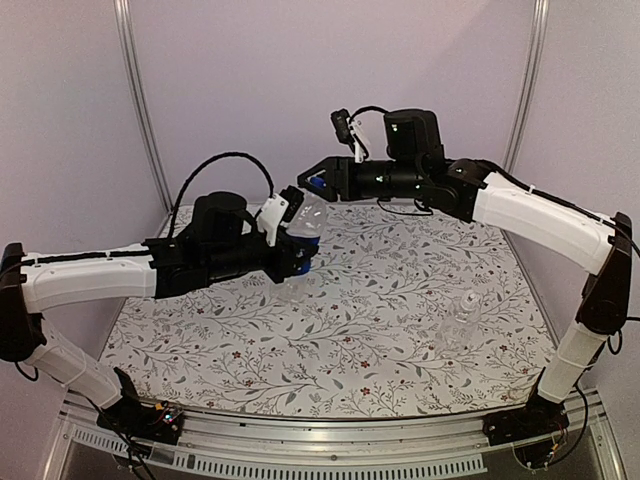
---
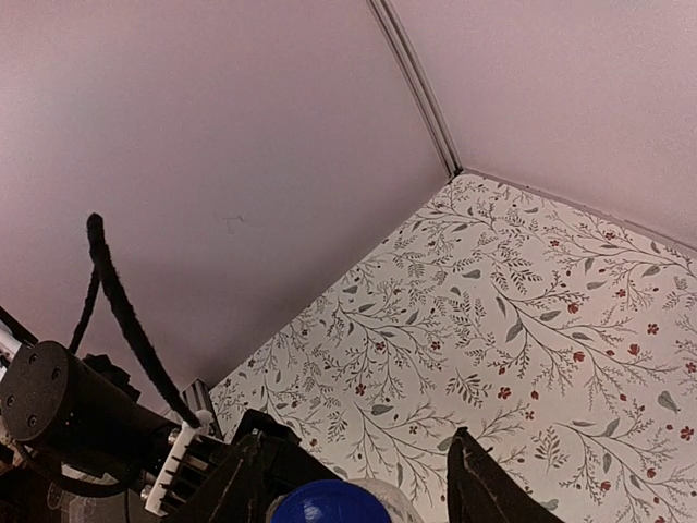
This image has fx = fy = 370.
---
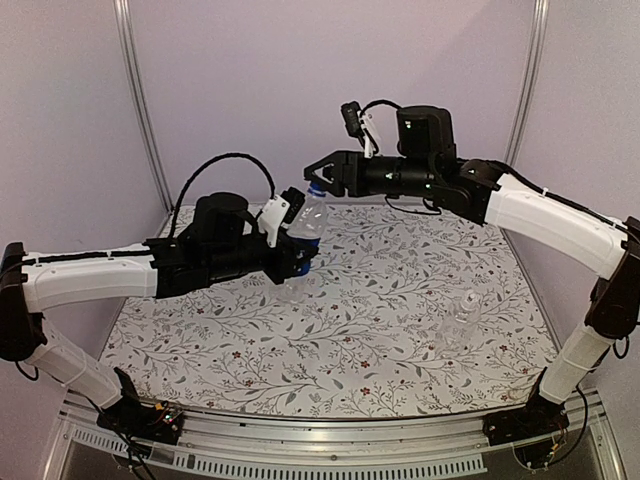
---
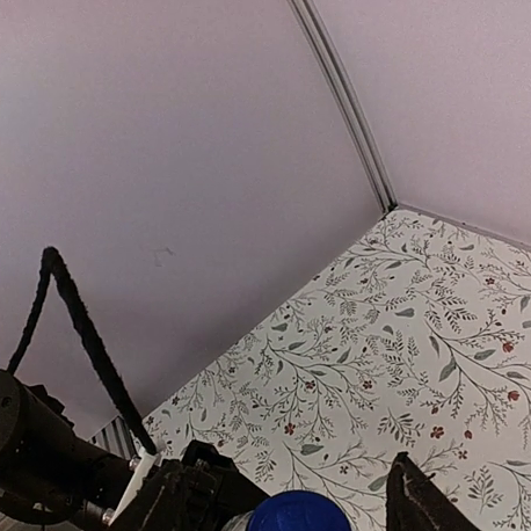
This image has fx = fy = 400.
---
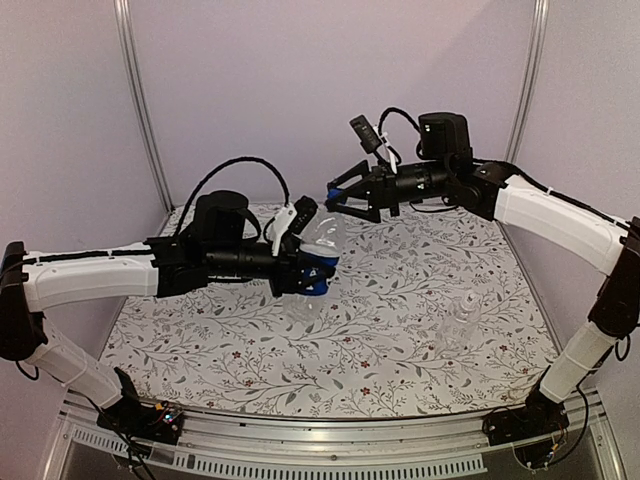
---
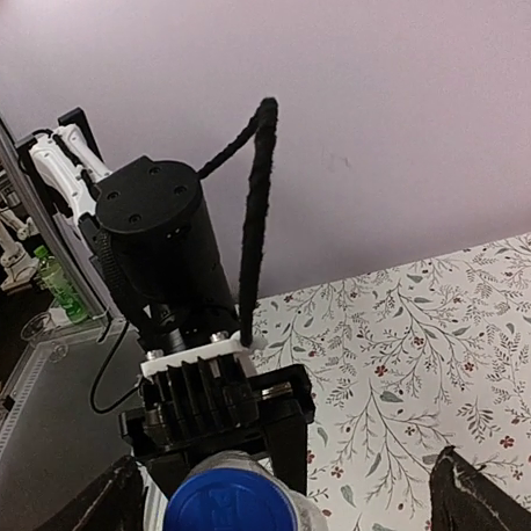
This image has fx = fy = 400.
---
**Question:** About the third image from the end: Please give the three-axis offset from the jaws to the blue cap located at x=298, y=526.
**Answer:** Right 0.3 cm / down 0.9 cm / back 1.1 cm.

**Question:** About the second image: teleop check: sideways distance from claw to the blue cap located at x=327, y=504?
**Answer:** Left 0.7 cm.

